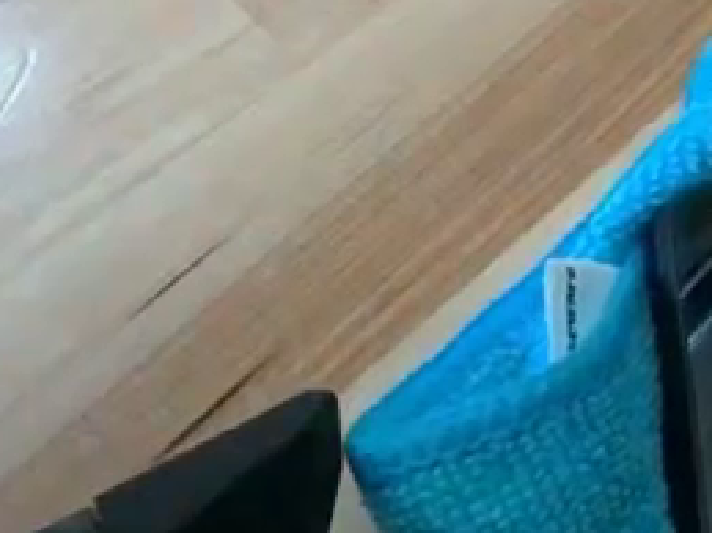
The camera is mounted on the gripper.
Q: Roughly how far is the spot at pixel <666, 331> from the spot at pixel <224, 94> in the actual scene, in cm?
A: 9
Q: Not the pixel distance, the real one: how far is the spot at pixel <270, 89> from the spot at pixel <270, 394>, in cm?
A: 5
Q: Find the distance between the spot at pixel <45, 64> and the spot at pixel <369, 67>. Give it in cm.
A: 6
